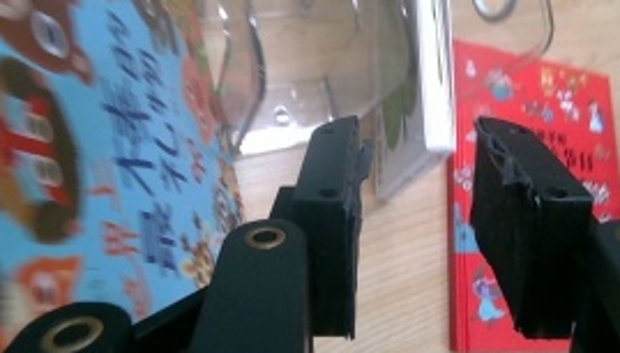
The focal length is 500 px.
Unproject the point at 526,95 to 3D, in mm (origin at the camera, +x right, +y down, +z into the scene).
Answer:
(188, -70, 412)

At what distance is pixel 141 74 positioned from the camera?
0.211 metres

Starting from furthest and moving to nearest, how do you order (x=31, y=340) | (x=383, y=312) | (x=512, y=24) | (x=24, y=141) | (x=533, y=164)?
(x=383, y=312) → (x=512, y=24) → (x=24, y=141) → (x=533, y=164) → (x=31, y=340)

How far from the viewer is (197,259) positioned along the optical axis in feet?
0.717

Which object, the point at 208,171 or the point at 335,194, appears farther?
the point at 208,171

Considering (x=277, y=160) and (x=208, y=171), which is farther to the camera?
(x=277, y=160)

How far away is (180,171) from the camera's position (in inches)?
8.94

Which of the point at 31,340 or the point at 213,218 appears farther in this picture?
the point at 213,218

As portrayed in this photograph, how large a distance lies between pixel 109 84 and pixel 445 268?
27.4 cm

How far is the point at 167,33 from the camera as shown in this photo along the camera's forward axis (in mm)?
262

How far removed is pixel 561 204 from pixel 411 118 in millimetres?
192

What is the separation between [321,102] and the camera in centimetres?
36.8

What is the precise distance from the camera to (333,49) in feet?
1.249

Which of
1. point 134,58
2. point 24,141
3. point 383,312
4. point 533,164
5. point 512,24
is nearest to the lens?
point 533,164

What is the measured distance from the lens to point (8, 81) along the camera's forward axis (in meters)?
0.122

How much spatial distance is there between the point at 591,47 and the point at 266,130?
341 millimetres

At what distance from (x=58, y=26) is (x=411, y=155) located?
0.171 meters

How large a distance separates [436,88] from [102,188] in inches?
6.17

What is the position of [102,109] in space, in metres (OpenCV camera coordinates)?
(-0.065, -0.022, 0.167)

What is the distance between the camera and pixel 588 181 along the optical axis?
0.410m

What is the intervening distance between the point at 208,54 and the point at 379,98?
5.04 inches

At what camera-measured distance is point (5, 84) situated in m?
0.121

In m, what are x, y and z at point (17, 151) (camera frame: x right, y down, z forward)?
(-0.064, -0.006, 0.118)
